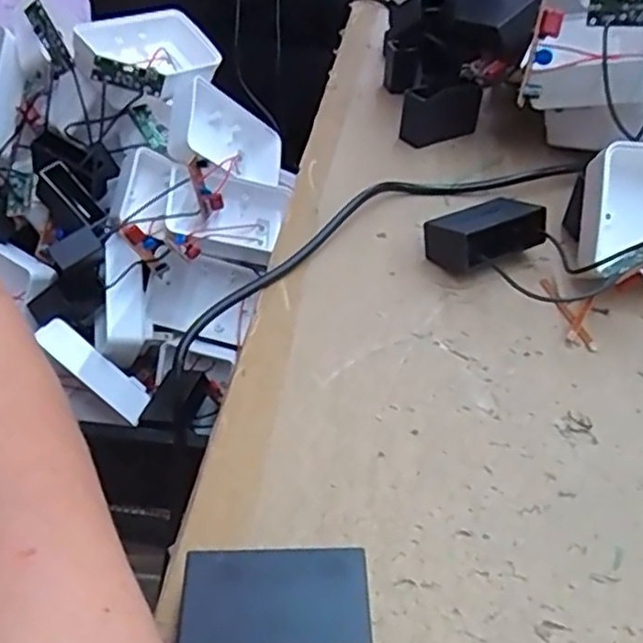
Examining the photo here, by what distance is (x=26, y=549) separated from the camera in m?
0.14

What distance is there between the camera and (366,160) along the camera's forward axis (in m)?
0.40

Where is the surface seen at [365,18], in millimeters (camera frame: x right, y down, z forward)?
(37, -252, 593)

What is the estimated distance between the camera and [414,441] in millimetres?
235

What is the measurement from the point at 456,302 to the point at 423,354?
0.120 ft

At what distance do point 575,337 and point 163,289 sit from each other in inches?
12.47

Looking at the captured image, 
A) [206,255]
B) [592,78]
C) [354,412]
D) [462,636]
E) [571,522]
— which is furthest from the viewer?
[206,255]

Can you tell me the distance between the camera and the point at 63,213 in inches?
18.52

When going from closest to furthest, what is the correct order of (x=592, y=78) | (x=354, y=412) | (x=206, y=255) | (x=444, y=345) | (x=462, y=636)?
(x=462, y=636) < (x=354, y=412) < (x=444, y=345) < (x=592, y=78) < (x=206, y=255)

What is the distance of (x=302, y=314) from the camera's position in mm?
287

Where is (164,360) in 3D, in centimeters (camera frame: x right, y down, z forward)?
(-11.2, 2.9, 49.0)

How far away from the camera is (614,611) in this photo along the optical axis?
0.19 metres

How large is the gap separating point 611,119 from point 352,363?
0.20 m

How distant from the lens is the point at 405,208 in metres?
0.36

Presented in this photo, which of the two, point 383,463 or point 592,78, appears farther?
point 592,78

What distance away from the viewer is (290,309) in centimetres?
29.0

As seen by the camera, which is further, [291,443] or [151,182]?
[151,182]

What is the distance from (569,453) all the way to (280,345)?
0.11 meters

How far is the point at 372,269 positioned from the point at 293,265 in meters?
0.04

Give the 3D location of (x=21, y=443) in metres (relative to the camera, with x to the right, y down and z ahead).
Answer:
(-0.083, 0.034, 0.188)

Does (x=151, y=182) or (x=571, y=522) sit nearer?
(x=571, y=522)

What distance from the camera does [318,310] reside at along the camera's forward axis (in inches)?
11.36

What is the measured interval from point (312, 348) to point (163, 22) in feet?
1.16
